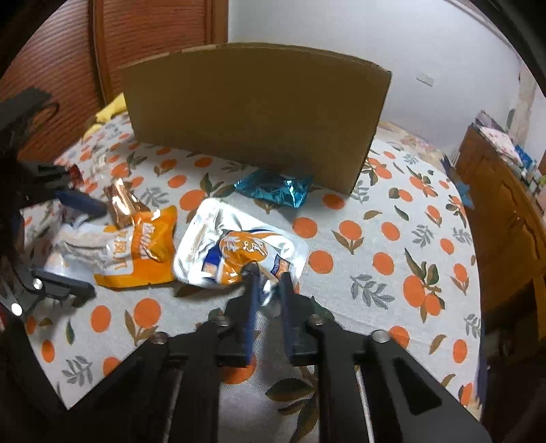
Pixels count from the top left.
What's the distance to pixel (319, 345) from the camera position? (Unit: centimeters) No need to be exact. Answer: 7 cm
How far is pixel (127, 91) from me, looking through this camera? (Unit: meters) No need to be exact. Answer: 0.19 m
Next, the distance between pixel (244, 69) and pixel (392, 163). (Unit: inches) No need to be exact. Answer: 9 in
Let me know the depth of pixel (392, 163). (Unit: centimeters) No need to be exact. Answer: 25 cm
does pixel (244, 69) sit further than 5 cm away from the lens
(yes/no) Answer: yes
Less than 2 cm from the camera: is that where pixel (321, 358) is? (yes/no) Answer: no
